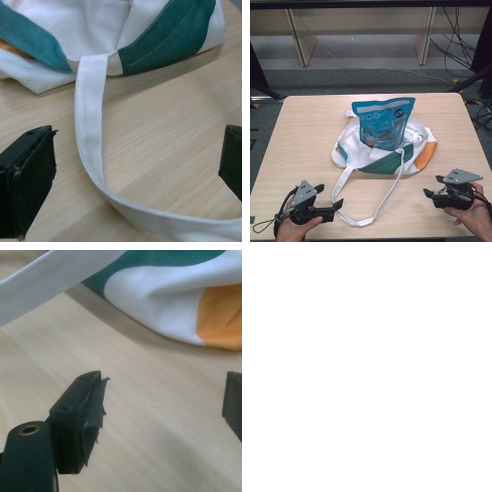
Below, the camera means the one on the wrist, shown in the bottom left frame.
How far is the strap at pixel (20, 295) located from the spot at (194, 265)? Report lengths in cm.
12.4 cm.
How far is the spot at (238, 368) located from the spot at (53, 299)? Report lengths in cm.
18.3 cm.
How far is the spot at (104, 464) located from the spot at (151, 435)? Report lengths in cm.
3.5 cm.
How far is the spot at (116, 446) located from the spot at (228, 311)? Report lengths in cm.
13.2 cm.
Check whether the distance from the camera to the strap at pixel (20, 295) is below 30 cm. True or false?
True.
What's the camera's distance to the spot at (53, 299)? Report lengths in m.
0.224 m.
